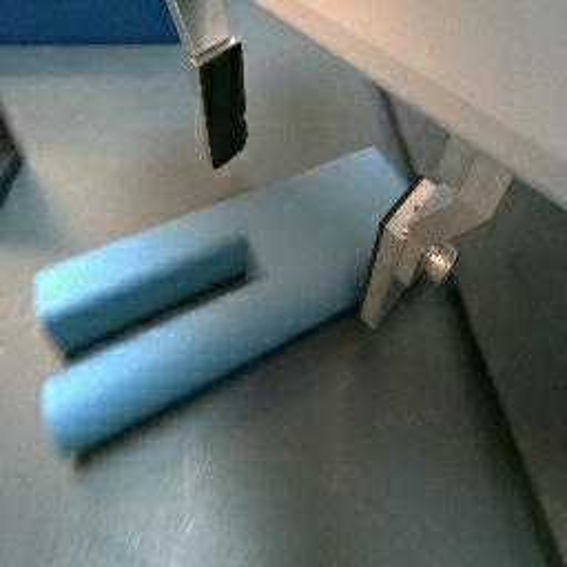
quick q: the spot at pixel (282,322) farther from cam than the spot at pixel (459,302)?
No
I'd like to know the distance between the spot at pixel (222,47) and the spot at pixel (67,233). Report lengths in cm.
~9.5 cm
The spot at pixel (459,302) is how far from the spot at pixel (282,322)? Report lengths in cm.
~8.2 cm
